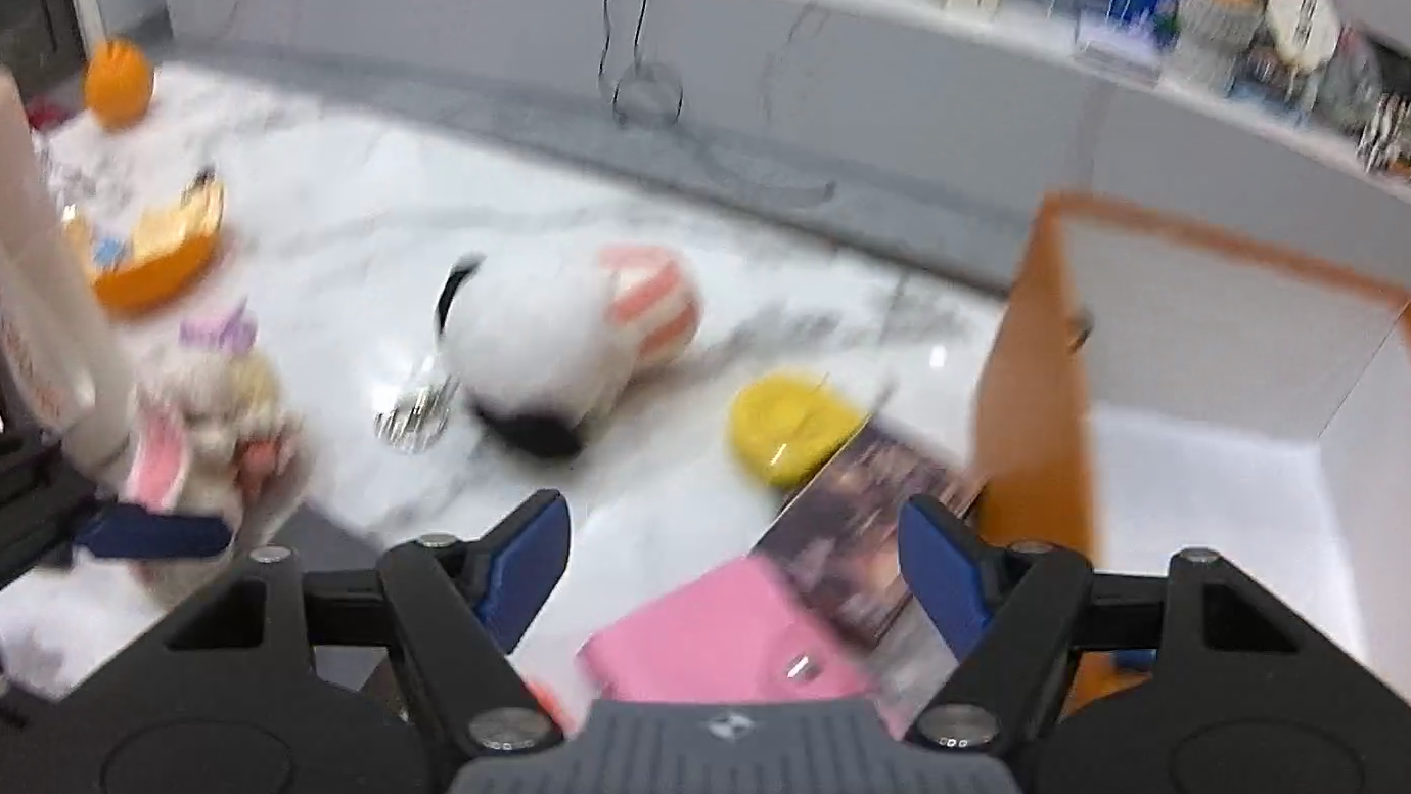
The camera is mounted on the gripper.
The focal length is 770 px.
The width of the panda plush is 11 cm.
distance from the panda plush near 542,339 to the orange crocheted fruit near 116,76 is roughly 63 cm
